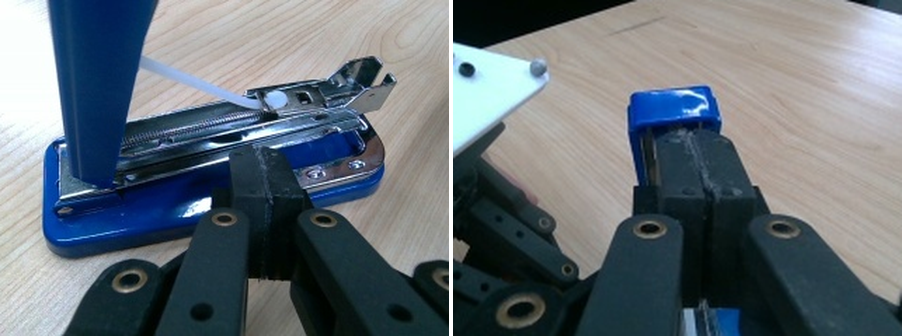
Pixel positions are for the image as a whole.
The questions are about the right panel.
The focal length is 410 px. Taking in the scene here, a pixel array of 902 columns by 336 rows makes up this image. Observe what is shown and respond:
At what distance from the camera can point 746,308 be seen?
0.08m

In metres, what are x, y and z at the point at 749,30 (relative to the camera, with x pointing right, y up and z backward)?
(0.079, 0.154, -0.453)

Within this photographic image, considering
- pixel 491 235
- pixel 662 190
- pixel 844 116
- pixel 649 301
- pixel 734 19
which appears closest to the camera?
pixel 649 301

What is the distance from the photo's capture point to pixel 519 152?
30.0 cm

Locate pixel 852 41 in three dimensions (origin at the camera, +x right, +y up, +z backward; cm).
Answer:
(18.1, 13.1, -42.4)

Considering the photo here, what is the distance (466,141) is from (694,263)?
0.203 ft

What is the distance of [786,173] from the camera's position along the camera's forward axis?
10.95 inches

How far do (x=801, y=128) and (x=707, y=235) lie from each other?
0.822ft

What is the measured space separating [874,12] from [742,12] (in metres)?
0.15

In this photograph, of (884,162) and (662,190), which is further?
(884,162)

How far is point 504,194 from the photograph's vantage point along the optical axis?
0.516 ft

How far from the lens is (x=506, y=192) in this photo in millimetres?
158

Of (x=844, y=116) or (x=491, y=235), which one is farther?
(x=844, y=116)

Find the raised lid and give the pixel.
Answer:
[671,113]

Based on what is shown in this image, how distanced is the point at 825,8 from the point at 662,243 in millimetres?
509

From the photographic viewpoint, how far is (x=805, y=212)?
0.25 m

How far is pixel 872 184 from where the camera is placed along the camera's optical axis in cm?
26.8

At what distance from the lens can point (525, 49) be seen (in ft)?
1.43
